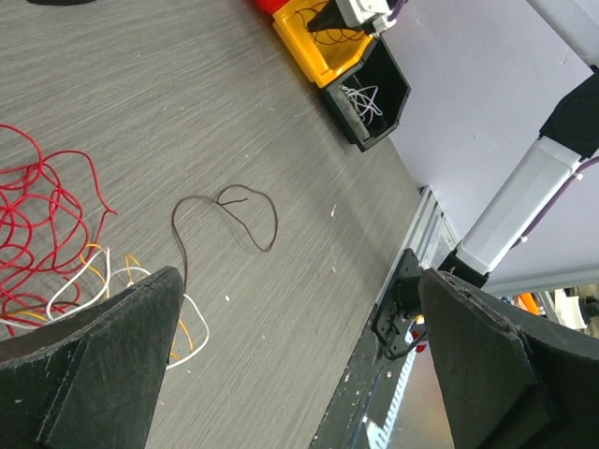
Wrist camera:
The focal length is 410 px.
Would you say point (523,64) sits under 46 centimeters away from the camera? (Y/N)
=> N
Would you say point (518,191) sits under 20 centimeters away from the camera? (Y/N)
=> N
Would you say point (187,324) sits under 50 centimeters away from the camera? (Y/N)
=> Y
